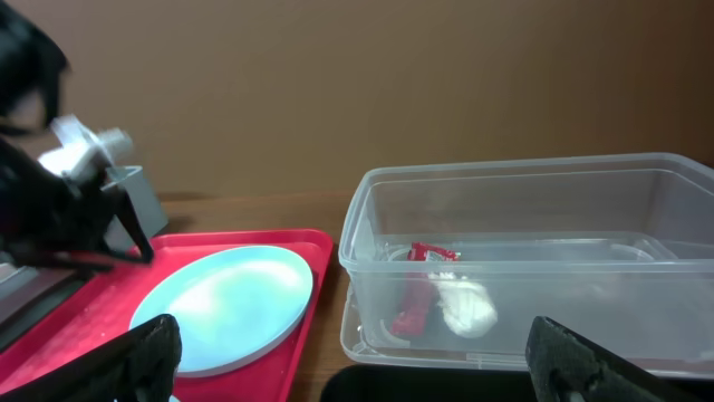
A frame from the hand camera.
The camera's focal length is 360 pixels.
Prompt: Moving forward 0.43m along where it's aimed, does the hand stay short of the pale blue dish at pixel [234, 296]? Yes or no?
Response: no

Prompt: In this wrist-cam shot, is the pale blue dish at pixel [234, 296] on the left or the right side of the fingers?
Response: left

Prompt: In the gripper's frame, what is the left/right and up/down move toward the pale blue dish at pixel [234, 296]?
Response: left by 0.131m, then down by 0.189m

